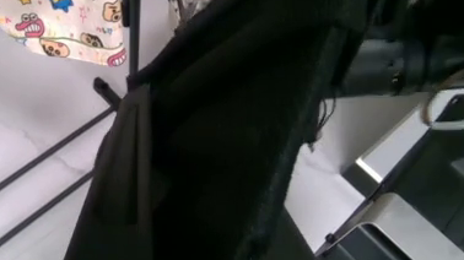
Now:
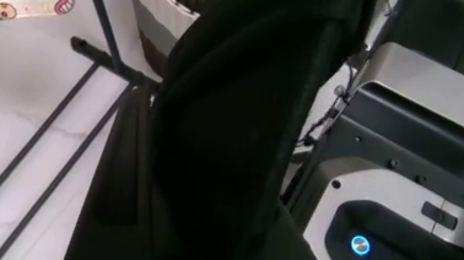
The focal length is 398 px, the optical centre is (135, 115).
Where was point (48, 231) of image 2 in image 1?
[22, 256]
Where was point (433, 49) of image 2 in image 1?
[428, 209]
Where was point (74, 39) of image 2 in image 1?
[97, 80]
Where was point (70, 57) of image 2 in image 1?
[89, 95]
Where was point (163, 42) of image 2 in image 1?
hidden
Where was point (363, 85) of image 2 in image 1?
[362, 224]
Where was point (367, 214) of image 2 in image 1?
out of view
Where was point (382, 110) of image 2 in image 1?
[374, 251]
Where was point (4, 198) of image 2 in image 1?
out of view
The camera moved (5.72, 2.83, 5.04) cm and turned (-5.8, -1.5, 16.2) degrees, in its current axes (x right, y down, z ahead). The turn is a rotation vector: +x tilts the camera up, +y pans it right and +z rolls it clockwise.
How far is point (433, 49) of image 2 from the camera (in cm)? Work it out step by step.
In image 1: (428, 209)
Lens distortion: too large to triangulate
Depth ≈ 37.1 cm
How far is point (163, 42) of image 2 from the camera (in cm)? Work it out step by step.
In image 1: hidden, so can't triangulate
Depth ≈ 96.1 cm
